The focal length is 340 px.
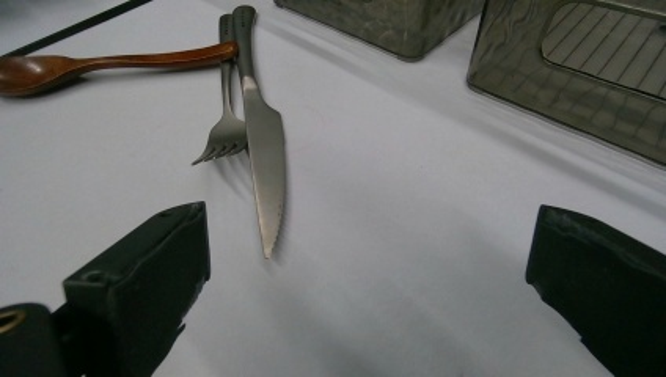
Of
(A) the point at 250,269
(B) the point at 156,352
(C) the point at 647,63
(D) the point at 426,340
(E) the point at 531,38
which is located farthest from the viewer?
(C) the point at 647,63

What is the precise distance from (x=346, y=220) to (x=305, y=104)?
0.285 feet

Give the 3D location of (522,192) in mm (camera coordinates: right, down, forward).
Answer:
(88, 2, 158)

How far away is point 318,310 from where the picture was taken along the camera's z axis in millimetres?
133

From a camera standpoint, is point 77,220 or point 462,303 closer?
point 462,303

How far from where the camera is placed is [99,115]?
0.22 meters

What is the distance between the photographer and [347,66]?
22.8 centimetres

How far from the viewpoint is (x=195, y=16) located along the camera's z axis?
28.9 centimetres

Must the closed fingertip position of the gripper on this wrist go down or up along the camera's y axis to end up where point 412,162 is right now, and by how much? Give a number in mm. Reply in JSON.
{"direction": "up", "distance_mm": 20}

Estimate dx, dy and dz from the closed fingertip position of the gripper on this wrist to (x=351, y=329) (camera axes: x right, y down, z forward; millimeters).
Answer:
(-2, 46, 16)

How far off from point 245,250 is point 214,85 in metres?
0.13

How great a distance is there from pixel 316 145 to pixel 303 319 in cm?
9.3

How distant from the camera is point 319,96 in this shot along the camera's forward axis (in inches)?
8.33

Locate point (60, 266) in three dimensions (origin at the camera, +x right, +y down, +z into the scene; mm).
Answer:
(-124, 36, 155)

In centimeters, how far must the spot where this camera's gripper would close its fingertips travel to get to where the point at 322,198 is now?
5.5

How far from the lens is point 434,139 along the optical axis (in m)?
0.18

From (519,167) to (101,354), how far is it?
0.17 m

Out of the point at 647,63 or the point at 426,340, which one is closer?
the point at 426,340

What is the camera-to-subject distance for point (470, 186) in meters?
0.16

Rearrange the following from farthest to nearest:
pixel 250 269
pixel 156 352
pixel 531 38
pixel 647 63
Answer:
pixel 647 63
pixel 531 38
pixel 250 269
pixel 156 352

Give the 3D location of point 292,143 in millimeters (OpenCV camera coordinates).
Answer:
(-22, -25, 189)

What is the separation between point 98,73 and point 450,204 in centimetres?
26.1

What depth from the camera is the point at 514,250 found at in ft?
0.46

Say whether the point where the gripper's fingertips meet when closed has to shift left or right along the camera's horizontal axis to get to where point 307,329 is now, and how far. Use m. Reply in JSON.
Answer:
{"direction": "left", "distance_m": 0.018}

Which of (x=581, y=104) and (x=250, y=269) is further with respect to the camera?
(x=581, y=104)

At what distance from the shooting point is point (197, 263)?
0.252 ft

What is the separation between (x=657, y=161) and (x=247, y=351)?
7.91 inches
